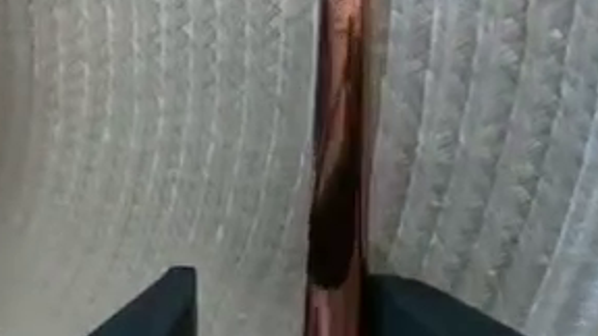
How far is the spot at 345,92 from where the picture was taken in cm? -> Depth: 9.8 centimeters.
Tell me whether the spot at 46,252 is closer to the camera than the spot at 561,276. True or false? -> False.
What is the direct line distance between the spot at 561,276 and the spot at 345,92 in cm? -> ~4.1 centimeters
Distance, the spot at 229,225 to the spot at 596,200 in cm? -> Close to 5.8 centimeters.
